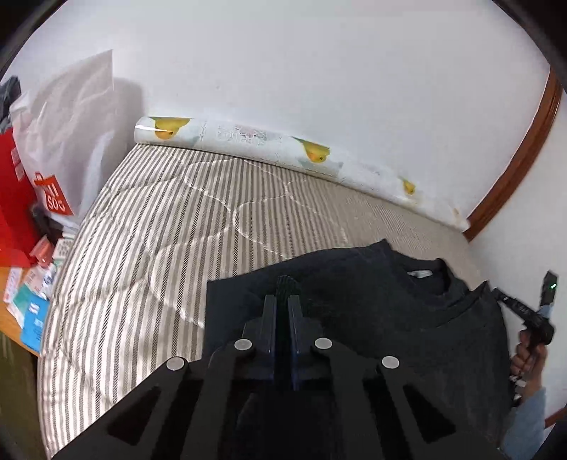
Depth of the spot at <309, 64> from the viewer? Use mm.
256 mm.
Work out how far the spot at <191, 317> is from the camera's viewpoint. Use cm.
16 cm.
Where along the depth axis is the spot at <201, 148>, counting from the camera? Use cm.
29 cm.
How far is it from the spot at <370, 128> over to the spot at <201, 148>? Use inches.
12 in.
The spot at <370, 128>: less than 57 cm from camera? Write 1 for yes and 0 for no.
1
